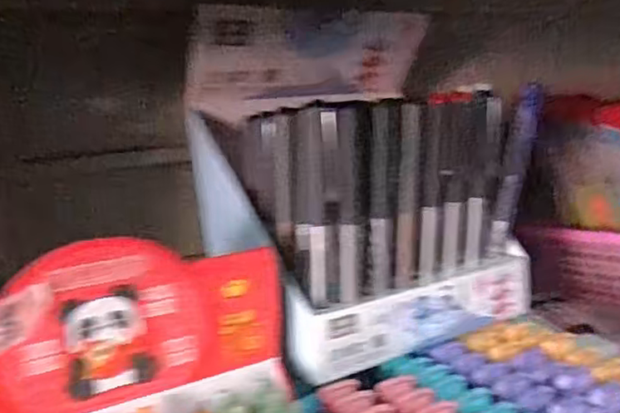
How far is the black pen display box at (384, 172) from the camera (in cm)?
38.1
